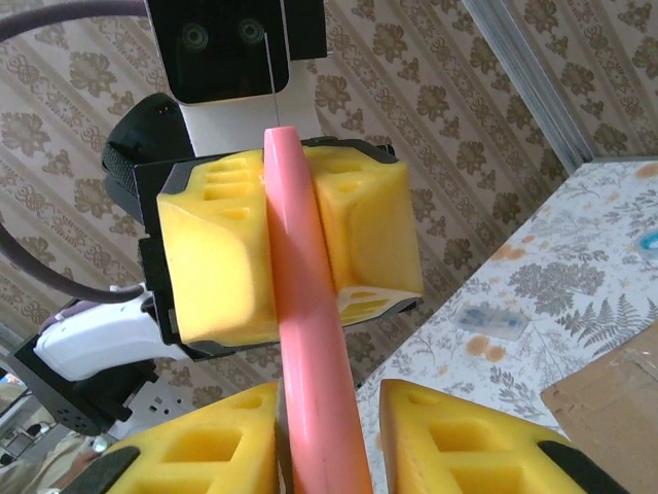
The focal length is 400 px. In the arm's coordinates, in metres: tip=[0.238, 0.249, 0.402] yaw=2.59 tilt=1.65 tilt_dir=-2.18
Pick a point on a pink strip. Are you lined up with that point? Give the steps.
Pink strip: pixel (305, 298)
Going straight down, the gripper lands at: (337, 399)
Error right in the picture ≈ 0.016 m (measured parallel to the ground, though from here the point appears left of the landing spot)
Error up in the picture ≈ -0.013 m (measured parallel to the ground, though from here the point appears above the landing spot)
Picture right, in the arm's axes = (cos(yaw), sin(yaw)) = (cos(2.59), sin(2.59)) = (-0.852, 0.524)
Picture up, in the arm's axes = (-sin(yaw), cos(yaw)) = (-0.524, -0.852)
Move = error right * picture right + error up * picture up = 0.016 * (-0.852, 0.524) + (-0.013) * (-0.524, -0.852) = (-0.007, 0.019) m
New position = tip + move = (0.238, 0.249) + (-0.007, 0.019) = (0.231, 0.268) m
Length of the move = sqrt((-0.007)^2 + 0.019^2) = 0.02025 m
Lined up (within 0.02 m)? 0.02025 >= 0.02, so no
